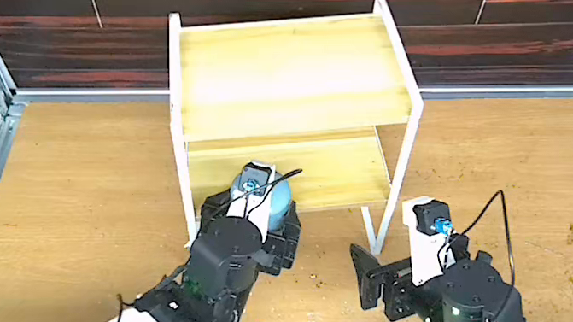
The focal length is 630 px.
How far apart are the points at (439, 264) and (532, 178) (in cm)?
54.4
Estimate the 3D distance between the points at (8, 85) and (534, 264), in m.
1.02
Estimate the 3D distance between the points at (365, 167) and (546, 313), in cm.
35.4
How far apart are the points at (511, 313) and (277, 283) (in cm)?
46.2
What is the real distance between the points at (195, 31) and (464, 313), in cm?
50.0
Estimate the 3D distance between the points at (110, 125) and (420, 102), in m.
0.67
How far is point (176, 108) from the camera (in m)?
0.73
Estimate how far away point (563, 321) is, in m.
0.93
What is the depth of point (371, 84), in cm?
74.9
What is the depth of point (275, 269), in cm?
76.1
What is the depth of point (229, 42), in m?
0.84
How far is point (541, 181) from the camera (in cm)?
110.1
